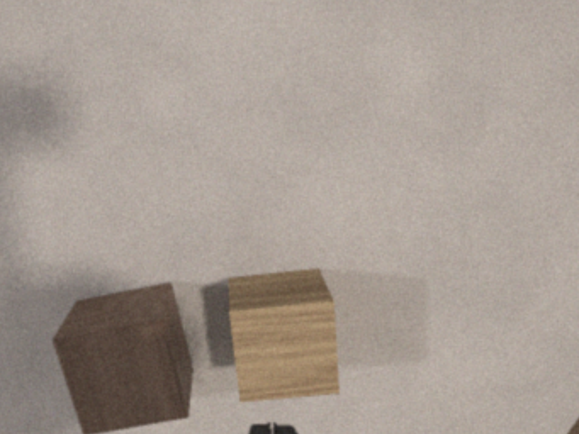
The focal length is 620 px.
tool-frame move to the spot at pixel (148, 87): left by 0.04 m; up by 0.08 m; forward by 0.13 m
lateral correction for the cube @ (126, 360): left
distance from fingertips to the block @ (284, 336): 0.08 m
